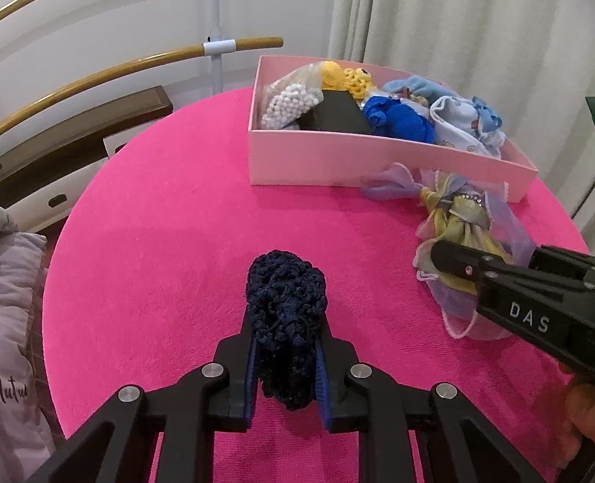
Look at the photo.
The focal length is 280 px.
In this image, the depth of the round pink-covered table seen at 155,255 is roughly 19.4cm.
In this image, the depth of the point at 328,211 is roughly 22.2cm.
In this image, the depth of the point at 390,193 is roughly 21.2cm.
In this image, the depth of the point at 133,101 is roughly 103.2cm.
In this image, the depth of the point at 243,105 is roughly 35.4cm.
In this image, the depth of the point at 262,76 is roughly 34.8cm.
